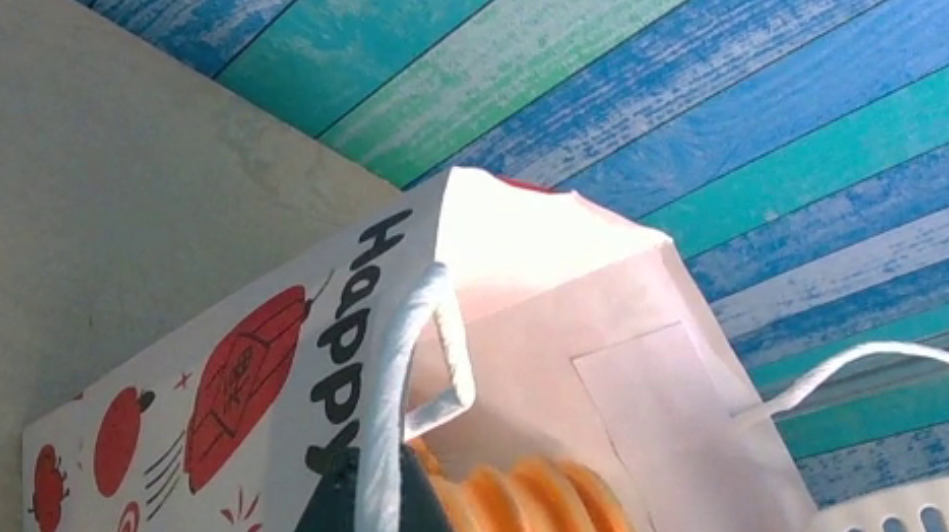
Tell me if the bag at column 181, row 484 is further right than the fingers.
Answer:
No.
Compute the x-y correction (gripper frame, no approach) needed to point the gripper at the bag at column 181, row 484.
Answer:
0.053 m to the left, 0.096 m down.
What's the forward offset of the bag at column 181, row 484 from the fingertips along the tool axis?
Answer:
0.093 m.
